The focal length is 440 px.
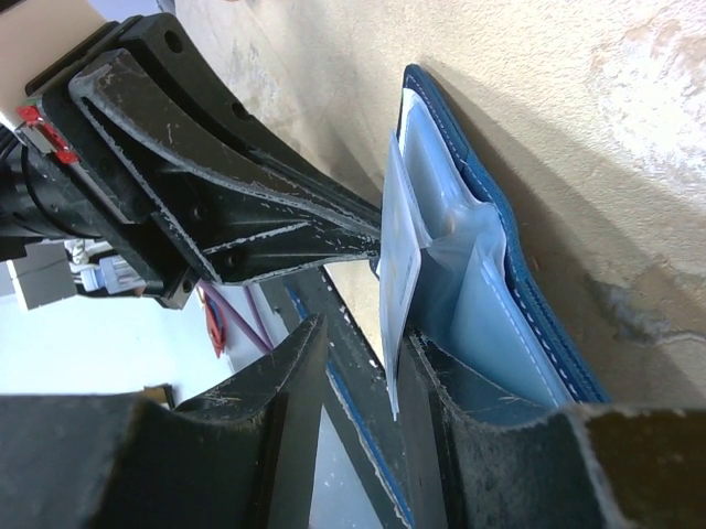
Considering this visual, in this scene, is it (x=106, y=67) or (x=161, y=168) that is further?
(x=161, y=168)

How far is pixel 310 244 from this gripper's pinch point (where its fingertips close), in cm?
5.2

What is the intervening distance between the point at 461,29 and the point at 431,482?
127mm

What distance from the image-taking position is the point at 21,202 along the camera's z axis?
17.8 centimetres

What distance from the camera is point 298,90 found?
0.250 meters

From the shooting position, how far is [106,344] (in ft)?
7.803

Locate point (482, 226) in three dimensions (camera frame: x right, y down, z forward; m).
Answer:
(0.034, -0.012, 0.121)

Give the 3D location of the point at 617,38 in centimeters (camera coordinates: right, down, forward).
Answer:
(5.7, -5.2, 9.5)

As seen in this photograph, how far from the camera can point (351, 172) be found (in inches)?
8.63

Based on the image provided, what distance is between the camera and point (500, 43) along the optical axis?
0.122 metres

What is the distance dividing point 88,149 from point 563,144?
0.142m

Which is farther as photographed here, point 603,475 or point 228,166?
point 228,166

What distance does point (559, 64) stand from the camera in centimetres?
10.8

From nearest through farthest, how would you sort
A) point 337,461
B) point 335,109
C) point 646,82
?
point 646,82
point 335,109
point 337,461

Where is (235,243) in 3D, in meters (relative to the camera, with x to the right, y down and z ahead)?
(-0.053, -0.012, 0.181)

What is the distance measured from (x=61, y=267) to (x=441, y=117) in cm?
130.2

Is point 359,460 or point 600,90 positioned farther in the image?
point 359,460

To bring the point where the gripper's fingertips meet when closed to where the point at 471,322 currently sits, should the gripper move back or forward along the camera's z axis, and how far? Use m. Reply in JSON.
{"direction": "back", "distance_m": 0.024}

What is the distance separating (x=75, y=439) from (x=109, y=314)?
110.03 inches

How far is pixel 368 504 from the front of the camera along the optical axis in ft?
1.014

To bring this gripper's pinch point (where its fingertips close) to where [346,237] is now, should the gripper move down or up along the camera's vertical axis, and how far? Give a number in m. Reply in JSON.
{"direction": "up", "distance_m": 0.032}

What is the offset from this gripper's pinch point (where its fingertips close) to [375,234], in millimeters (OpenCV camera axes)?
(7, -33, 27)

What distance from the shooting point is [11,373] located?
2170 millimetres

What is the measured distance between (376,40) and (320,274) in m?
0.154

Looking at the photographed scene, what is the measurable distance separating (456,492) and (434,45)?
137 millimetres

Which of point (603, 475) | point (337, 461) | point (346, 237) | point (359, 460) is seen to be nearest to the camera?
point (603, 475)

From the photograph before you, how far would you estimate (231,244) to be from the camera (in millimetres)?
181
